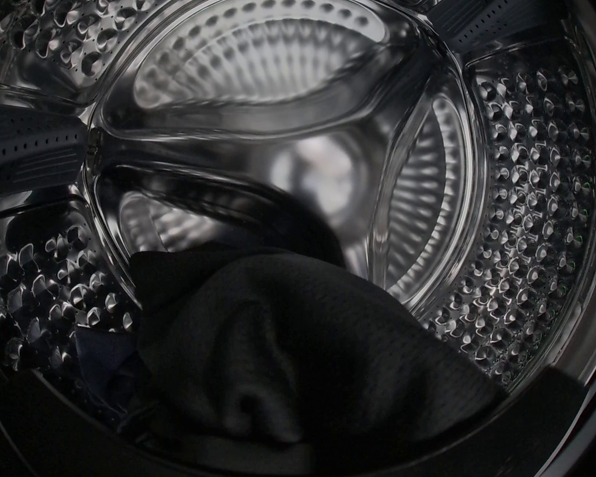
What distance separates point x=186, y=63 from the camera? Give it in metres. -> Roughly 0.110 m.
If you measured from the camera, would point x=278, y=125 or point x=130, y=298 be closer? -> That would be point x=278, y=125.
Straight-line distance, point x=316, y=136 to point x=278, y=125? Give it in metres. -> It comes to 0.030 m.
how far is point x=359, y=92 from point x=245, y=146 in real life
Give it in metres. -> Somewhere around 0.104 m.
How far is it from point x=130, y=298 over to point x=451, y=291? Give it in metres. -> ~0.405 m
